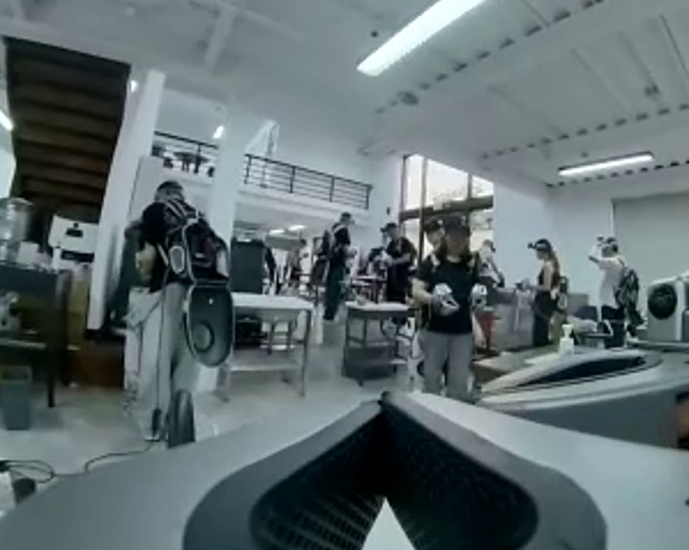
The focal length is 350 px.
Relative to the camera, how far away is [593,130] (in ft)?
10.344

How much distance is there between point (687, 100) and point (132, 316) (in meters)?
4.940

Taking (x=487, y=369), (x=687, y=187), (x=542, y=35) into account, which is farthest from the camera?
(x=687, y=187)

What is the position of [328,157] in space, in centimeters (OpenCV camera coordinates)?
(-25.4, -167.9, 481.6)

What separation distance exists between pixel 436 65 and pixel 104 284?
336.7 cm

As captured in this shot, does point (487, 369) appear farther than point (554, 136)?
No

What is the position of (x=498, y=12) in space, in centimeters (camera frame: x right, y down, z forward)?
(101.2, -175.9, 178.8)

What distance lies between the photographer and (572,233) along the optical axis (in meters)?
4.797

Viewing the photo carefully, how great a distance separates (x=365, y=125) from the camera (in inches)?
140.22

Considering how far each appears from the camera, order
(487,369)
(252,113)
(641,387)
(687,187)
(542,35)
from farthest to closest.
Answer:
(687,187), (252,113), (542,35), (487,369), (641,387)

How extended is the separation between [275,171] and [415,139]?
206.6 centimetres

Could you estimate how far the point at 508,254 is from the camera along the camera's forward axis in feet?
17.141

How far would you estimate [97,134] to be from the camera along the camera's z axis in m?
3.198

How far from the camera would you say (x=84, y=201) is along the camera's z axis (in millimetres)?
3691

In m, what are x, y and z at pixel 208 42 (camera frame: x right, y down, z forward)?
(-1.228, -1.946, 2.529)

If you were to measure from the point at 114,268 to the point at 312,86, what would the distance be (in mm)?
2551

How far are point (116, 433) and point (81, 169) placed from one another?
3.140 meters

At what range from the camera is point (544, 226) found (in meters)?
4.799

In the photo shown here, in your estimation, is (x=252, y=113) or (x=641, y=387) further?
(x=252, y=113)

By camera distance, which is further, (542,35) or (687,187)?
(687,187)

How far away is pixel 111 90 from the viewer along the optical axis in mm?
2880

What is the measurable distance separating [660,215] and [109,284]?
6.719m

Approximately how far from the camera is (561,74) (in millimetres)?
2320
